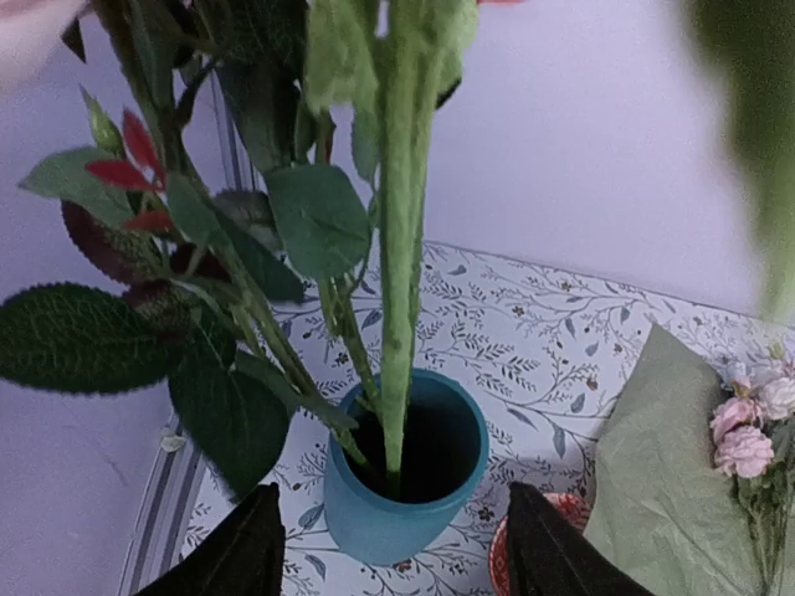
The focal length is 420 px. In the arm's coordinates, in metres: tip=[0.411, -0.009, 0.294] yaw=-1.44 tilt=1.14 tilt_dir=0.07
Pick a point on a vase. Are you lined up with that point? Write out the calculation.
Vase: at (379, 530)
Spot straight below the gripper: (354, 564)
Gap right in the picture ≈ 0.006 m
Gap up in the picture ≈ 0.009 m
Picture right, in the arm's axes = (cos(yaw), sin(yaw)) = (cos(-1.44), sin(-1.44)) = (0.130, -0.991)
Picture up, in the arm's axes = (-sin(yaw), cos(yaw)) = (0.991, 0.130)
Move = gap right × picture right + gap up × picture up = 0.006 × (0.130, -0.991) + 0.009 × (0.991, 0.130) = (0.010, -0.005) m
New position = tip + move = (0.411, -0.009) + (0.010, -0.005) = (0.421, -0.014) m
Distance to move = √(0.010² + (-0.005)²) = 0.011 m
Lined up (within 0.02 m)? 0.011 < 0.02, so yes
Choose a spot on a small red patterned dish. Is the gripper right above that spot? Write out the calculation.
Small red patterned dish: at (575, 509)
Spot straight below the gripper: (354, 564)
Gap right in the picture ≈ 0.185 m
Gap up in the picture ≈ 0.033 m
Picture right, in the arm's axes = (cos(yaw), sin(yaw)) = (cos(-1.44), sin(-1.44)) = (0.130, -0.991)
Picture up, in the arm's axes = (-sin(yaw), cos(yaw)) = (0.991, 0.130)
Move = gap right × picture right + gap up × picture up = 0.185 × (0.130, -0.991) + 0.033 × (0.991, 0.130) = (0.057, -0.179) m
New position = tip + move = (0.411, -0.009) + (0.057, -0.179) = (0.468, -0.188) m
Distance to move = √(0.057² + (-0.179)²) = 0.188 m
Lined up (within 0.02 m)? 0.188 ≥ 0.02, so no
